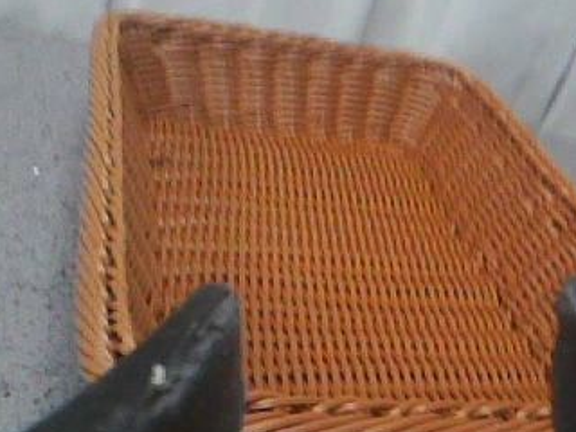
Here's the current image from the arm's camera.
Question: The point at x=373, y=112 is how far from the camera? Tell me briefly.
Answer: Roughly 0.568 m.

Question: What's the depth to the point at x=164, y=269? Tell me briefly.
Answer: 0.406 m.

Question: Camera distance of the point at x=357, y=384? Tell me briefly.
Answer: Roughly 0.367 m from the viewpoint.

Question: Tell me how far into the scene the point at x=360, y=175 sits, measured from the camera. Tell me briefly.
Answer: Approximately 0.530 m.

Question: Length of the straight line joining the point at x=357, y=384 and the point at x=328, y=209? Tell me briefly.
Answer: Somewhere around 0.139 m.

